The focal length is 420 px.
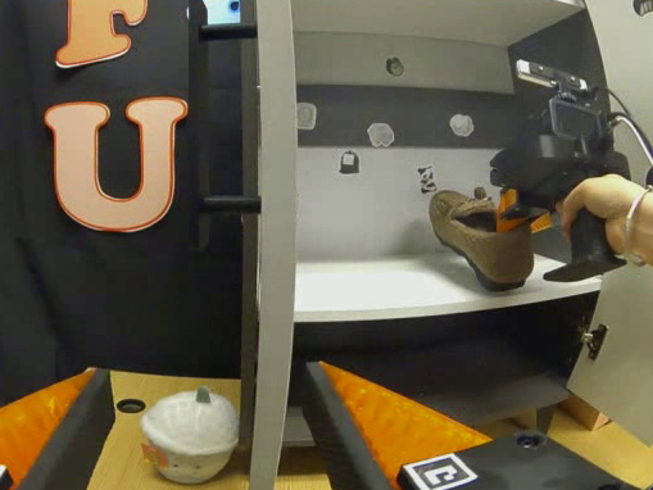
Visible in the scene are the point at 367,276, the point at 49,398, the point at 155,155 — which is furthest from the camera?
the point at 155,155

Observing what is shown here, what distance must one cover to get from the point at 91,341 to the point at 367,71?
0.947 m

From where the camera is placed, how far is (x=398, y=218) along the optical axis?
76.0cm

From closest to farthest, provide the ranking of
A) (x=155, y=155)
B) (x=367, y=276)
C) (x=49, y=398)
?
(x=49, y=398) → (x=367, y=276) → (x=155, y=155)

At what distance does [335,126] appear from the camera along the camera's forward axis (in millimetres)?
696

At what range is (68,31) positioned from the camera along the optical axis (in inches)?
26.93

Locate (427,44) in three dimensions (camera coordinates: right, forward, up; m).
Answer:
(0.217, 0.679, 0.409)

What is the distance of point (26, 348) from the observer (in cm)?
79.0

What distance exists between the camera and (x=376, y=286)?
0.538m

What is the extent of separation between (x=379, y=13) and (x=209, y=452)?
2.498 feet

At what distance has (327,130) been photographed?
69.6 centimetres

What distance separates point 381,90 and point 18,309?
981 mm

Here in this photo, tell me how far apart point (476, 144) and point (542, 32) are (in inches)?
10.97

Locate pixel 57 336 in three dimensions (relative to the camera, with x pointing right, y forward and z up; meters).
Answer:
(-0.665, 0.873, -0.300)

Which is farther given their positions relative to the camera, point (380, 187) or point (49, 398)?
point (380, 187)

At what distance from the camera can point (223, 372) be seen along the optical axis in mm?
970

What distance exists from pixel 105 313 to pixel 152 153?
459 mm

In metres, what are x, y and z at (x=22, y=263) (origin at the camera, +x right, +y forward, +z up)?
(-0.717, 0.792, -0.079)

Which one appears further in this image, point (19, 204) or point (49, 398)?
point (19, 204)

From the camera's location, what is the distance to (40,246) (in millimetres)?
805

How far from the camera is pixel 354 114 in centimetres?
69.7

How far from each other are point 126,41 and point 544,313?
107.4 cm
